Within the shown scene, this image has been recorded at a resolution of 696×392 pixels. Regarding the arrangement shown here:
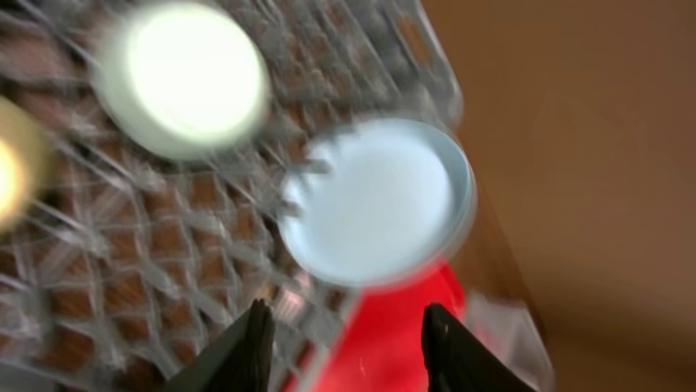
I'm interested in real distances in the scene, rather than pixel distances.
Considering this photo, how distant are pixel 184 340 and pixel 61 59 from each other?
0.25 meters

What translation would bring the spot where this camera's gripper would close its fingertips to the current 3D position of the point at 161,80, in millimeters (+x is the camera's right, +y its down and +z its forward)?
(-122, -111, 135)

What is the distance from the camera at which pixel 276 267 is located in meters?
0.38

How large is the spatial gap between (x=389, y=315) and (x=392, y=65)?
367 mm

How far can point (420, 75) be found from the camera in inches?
17.64

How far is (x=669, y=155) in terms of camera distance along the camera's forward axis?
47.2 cm

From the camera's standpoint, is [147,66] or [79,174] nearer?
[147,66]

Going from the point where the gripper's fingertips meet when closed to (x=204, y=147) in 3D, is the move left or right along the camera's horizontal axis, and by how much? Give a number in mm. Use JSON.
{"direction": "left", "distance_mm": 105}

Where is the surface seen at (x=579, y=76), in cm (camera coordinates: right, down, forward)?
(30.3, -15.8, 45.9)

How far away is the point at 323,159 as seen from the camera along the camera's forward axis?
380 millimetres

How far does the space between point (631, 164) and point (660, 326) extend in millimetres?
478

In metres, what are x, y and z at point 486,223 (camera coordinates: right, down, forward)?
(0.293, 0.057, 0.750)

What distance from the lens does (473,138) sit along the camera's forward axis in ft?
2.11

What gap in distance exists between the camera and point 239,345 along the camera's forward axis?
70mm

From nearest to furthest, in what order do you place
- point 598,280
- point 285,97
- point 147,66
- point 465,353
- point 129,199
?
point 465,353
point 147,66
point 129,199
point 285,97
point 598,280

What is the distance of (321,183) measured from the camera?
367mm

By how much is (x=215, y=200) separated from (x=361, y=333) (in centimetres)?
29.8

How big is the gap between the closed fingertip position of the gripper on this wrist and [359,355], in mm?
461

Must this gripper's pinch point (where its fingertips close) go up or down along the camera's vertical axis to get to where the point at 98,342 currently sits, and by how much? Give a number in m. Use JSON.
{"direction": "down", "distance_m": 0.084}

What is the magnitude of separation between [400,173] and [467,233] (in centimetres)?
39.5

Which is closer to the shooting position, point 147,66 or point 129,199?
point 147,66

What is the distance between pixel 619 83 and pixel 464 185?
0.30 m

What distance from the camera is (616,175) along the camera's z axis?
0.54m

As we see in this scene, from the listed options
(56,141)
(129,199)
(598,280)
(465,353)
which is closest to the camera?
(465,353)

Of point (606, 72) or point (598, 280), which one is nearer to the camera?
point (606, 72)

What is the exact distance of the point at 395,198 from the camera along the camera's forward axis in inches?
13.49

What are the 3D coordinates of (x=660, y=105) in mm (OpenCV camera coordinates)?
(385, -114, 432)
